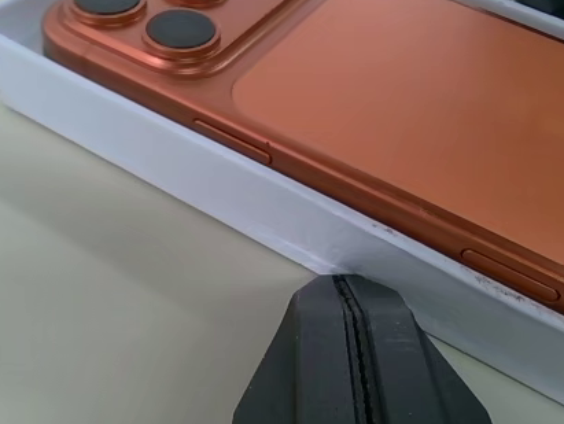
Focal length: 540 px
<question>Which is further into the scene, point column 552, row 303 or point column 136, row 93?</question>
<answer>point column 136, row 93</answer>
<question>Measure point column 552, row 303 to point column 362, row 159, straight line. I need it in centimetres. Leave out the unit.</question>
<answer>3.9</answer>
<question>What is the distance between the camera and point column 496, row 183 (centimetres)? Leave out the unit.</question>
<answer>9.3</answer>
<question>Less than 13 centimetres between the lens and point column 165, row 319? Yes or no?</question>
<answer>yes</answer>
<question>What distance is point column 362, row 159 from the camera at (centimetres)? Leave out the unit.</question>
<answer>9.3</answer>
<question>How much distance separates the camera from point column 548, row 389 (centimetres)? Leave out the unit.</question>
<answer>9.1</answer>
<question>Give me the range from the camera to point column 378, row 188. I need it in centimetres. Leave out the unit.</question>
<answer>9.0</answer>
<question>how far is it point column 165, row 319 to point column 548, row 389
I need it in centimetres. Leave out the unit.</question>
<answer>6.9</answer>
